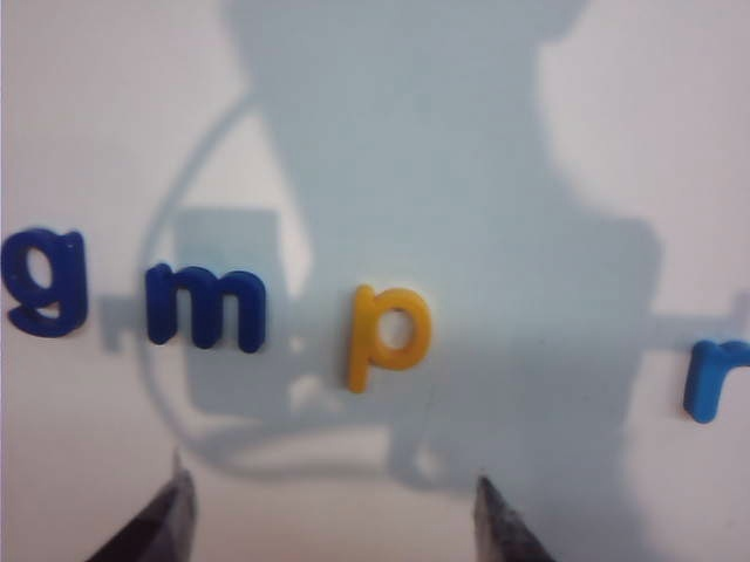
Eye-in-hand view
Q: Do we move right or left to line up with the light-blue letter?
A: right
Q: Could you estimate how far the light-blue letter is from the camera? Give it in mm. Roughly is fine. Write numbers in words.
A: one hundred forty-eight millimetres
